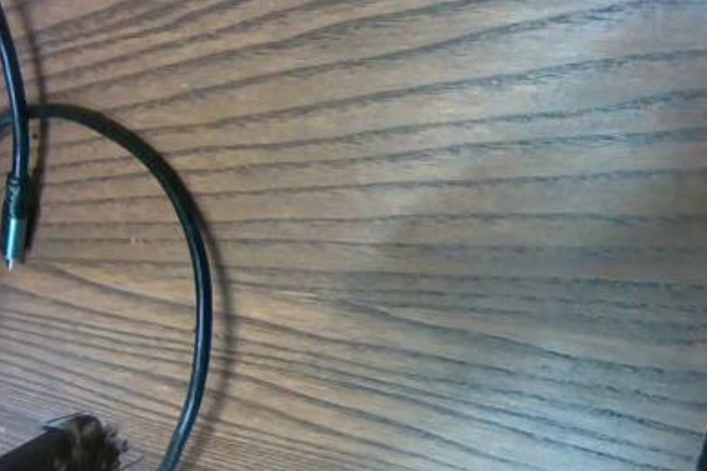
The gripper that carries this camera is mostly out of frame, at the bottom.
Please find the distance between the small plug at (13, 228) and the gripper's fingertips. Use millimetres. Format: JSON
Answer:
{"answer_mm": 205}
